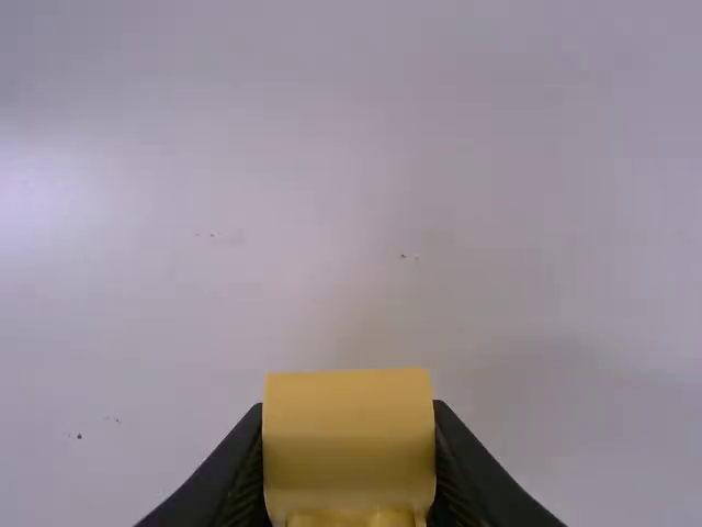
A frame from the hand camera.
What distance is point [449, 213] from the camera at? Estimated at 13.4 centimeters.
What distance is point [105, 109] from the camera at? Estimated at 14.3 centimeters.
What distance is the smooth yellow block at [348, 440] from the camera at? Estimated at 7.7 centimeters.
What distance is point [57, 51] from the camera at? Estimated at 14.3 centimeters.
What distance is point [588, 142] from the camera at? Estimated at 12.7 centimeters.
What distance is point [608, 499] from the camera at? Estimated at 13.6 centimeters.
